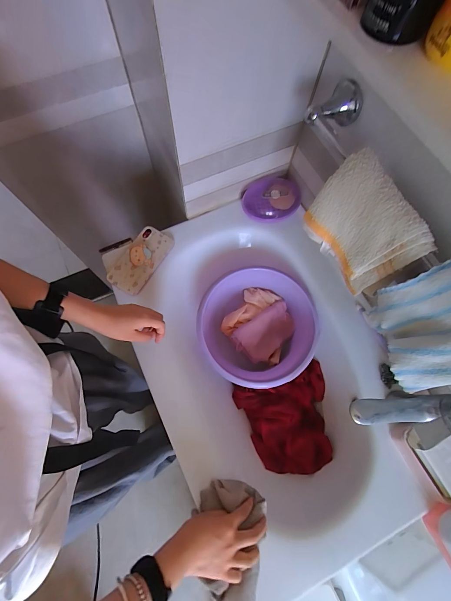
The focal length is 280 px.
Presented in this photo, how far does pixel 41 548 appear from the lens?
1.108 ft

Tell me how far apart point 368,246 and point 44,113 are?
699 millimetres

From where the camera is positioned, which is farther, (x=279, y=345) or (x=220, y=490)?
(x=279, y=345)

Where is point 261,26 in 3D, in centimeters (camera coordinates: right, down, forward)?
(5.5, -42.2, 43.0)

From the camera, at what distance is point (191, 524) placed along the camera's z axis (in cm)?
41.0

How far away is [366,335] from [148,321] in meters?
0.436

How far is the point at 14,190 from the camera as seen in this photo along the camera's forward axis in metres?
0.760

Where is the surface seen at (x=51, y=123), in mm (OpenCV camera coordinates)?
(-388, -395, 623)

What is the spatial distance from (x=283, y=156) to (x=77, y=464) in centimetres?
66.3

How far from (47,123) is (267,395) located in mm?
775

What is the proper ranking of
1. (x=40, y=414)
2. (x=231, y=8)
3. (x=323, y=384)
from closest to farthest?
(x=40, y=414) < (x=231, y=8) < (x=323, y=384)

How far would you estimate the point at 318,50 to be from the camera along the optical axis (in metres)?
0.405

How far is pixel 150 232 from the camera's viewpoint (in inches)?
24.04

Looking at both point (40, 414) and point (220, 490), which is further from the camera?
point (220, 490)

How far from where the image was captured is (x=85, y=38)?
0.540 meters

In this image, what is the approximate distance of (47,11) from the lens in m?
0.504

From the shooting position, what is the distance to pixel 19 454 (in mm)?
277

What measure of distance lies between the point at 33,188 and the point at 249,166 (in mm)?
600

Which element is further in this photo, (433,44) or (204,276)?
(204,276)

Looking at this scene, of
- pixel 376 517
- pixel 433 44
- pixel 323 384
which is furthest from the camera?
pixel 323 384

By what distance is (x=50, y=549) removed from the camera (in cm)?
33.7

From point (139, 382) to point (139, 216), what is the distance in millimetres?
545

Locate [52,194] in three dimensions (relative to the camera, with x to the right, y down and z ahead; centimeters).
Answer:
(-49.0, -30.0, 79.3)
